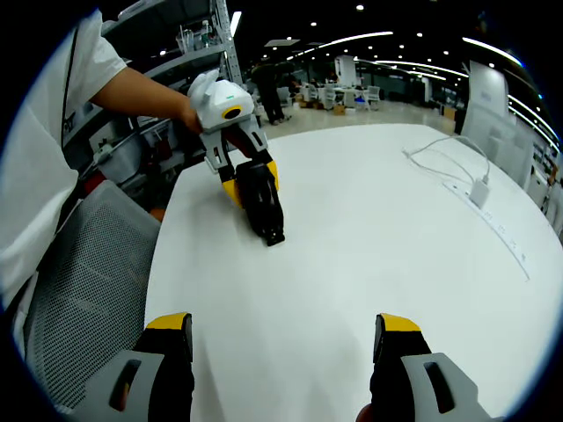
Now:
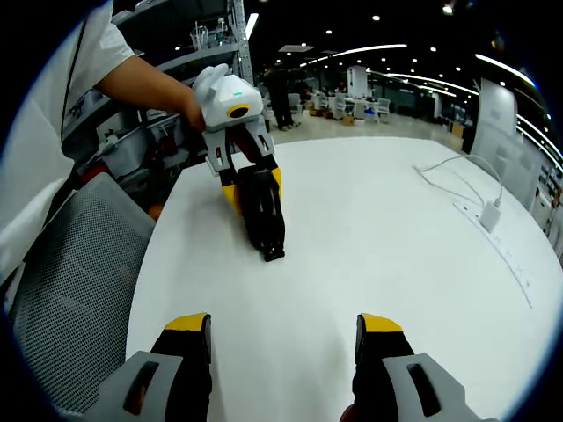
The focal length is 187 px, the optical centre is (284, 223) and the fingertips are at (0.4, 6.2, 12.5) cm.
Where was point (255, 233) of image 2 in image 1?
[256, 222]
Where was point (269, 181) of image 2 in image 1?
[265, 174]
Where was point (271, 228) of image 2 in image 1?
[271, 216]
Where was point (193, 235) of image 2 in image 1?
[197, 231]
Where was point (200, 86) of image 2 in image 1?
[194, 93]
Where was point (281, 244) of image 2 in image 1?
[281, 229]
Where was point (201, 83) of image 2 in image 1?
[195, 90]
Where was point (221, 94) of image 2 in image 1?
[215, 98]
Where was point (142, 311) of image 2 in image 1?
[156, 306]
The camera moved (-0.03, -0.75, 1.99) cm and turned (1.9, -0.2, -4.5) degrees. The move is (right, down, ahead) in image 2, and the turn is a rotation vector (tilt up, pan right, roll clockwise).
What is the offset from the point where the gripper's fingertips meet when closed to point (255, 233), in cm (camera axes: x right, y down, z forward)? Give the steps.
Same point in image 1: (256, 222)
Lens distortion: small
With the camera's turn undone = (256, 222) rotated by (-1.9, 0.2, 4.5) degrees = (257, 226)
Disparity in y = 226 - 233 = -7 px, too small to triangulate
Depth by eye ≈ 22.1 cm
Right of the camera = (x - centre x) × depth / focal length = (255 - 284) × 22.1 / 187 = -3.4 cm
Down from the camera = (y - centre y) × depth / focal length = (233 - 223) × 22.1 / 187 = 1.2 cm
Offset = (right, down, depth) - fingertips = (-3.4, 1.2, 22.1) - (0.4, 6.2, 12.5) = (-3.8, -5.0, 9.6) cm
If I closed now, would that point be between the fingertips? no
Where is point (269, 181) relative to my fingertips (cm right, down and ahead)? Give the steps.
Same point in image 1: (265, 174)
Lens distortion: small
With the camera's turn undone = (265, 174) rotated by (-1.9, 0.2, 4.5) degrees = (269, 179)
Disparity in y = 179 - 181 = -2 px, too small to triangulate
Depth by eye ≈ 21.1 cm
Right of the camera = (x - centre x) × depth / focal length = (269 - 284) × 21.1 / 187 = -1.7 cm
Down from the camera = (y - centre y) × depth / focal length = (181 - 223) × 21.1 / 187 = -4.7 cm
Offset = (right, down, depth) - fingertips = (-1.7, -4.7, 21.1) - (0.4, 6.2, 12.5) = (-2.1, -10.9, 8.6) cm
If I closed now, would that point be between the fingertips? no
